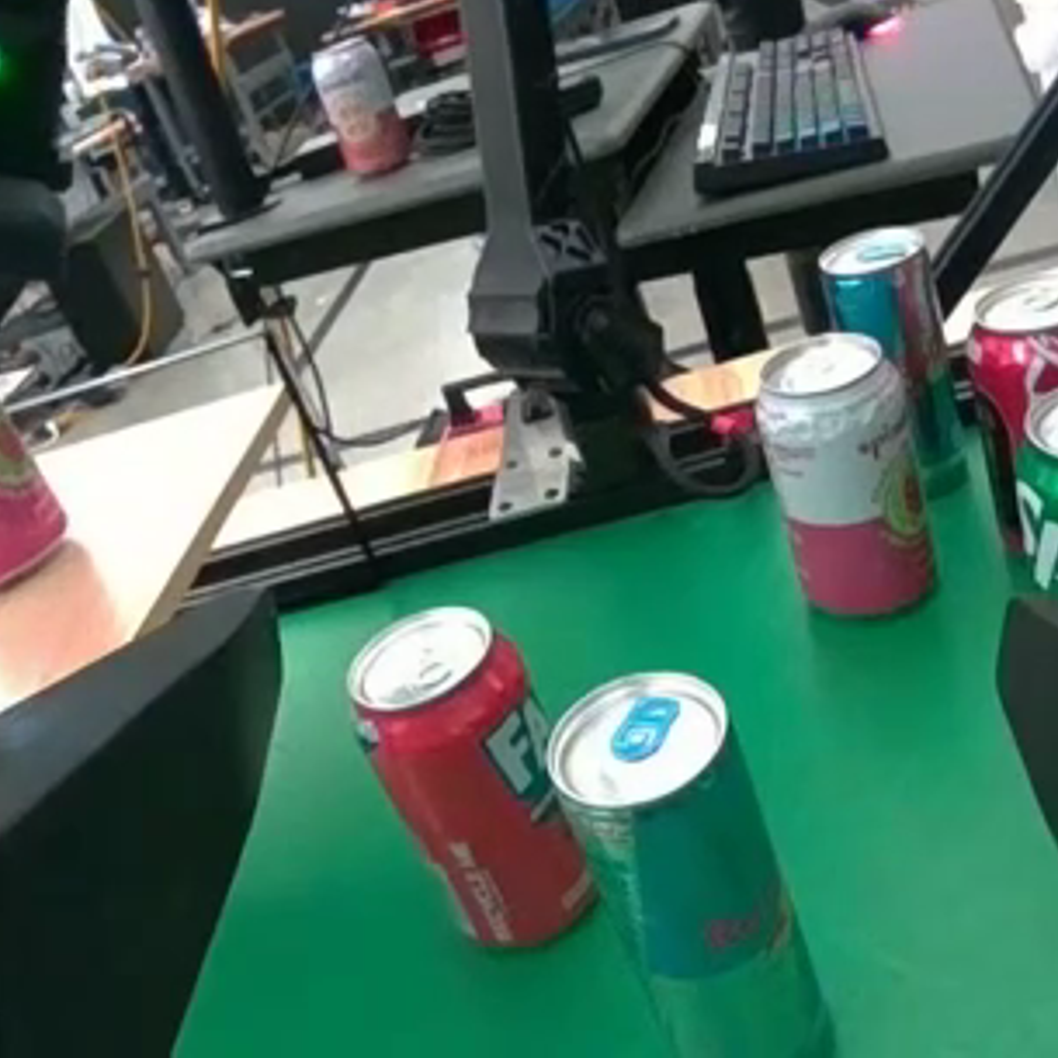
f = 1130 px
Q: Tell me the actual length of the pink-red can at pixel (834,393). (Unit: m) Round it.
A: I'd guess 0.13 m.
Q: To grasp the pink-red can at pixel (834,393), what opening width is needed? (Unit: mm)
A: Something like 61 mm.
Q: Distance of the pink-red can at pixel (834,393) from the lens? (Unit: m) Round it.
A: Looks like 0.48 m.
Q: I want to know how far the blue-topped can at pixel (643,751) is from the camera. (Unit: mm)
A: Maybe 308 mm.
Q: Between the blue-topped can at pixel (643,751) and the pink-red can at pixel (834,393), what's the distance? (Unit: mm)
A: 227 mm
